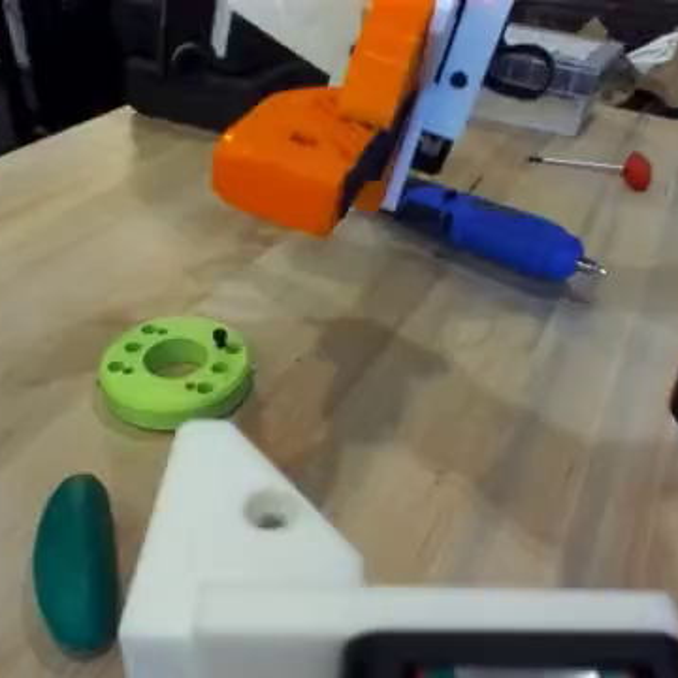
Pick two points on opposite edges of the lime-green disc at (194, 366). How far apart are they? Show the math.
Real size ≈ 8.6 cm
Edges: (102, 390), (249, 353)
Apparent size = √((249 - 102)² + (390 - 353)²) = 152 px
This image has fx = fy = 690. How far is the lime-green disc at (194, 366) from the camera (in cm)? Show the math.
Depth = focal length · real size / apparent size = 690 · 8.6 / 152 = 39.0 cm
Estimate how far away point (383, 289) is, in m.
0.524
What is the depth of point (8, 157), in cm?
66.8
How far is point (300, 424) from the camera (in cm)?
40.2
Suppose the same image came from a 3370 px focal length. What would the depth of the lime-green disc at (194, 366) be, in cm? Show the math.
Depth = focal length · real size / apparent size = 3370 · 8.6 / 152 = 190.7 cm
